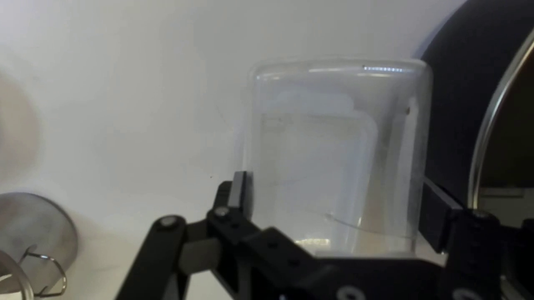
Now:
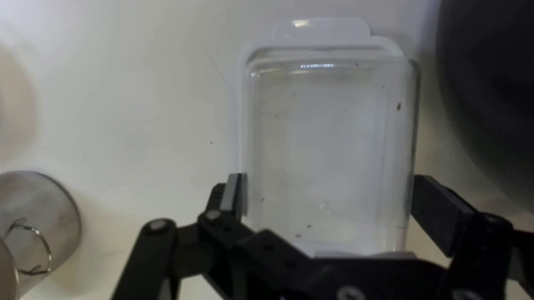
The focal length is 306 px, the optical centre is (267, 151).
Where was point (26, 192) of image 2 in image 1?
[30, 217]
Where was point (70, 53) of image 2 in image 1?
[79, 87]
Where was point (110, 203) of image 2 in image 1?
[109, 224]
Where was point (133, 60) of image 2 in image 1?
[143, 100]
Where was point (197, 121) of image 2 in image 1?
[199, 157]
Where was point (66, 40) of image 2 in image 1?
[76, 76]
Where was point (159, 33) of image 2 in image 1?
[170, 79]
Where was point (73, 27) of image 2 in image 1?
[84, 65]
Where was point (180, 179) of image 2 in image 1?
[178, 205]
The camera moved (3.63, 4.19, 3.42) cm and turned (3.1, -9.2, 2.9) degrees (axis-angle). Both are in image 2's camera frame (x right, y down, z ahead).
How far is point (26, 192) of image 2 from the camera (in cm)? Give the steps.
Match in image 1: (30, 217)
Lens distortion: small
With the camera's turn undone = (30, 217) rotated by (-3.1, 9.2, -2.9) degrees = (102, 237)
Shift in x = 102 - 26 = 76 px
Pixels from centre = 102 - 267 = -165 px
Depth = (focal length * move right - pixels from centre * move ahead) / shift = (306 * 3.63 - (-165) * 3.42) / 76 = (1110.78 - (-564.3)) / 76 = 1675.08 / 76 = 22.0 cm
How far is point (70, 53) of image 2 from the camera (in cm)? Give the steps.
Match in image 1: (79, 87)
Lens distortion: small
With the camera's turn undone = (79, 87) rotated by (-3.1, 9.2, -2.9) degrees = (140, 116)
Shift in x = 140 - 70 = 70 px
Pixels from centre = 140 - 267 = -127 px
Depth = (focal length * move right - pixels from centre * move ahead) / shift = (306 * 3.63 - (-127) * 3.42) / 70 = (1110.78 - (-434.34)) / 70 = 1545.12 / 70 = 22.1 cm
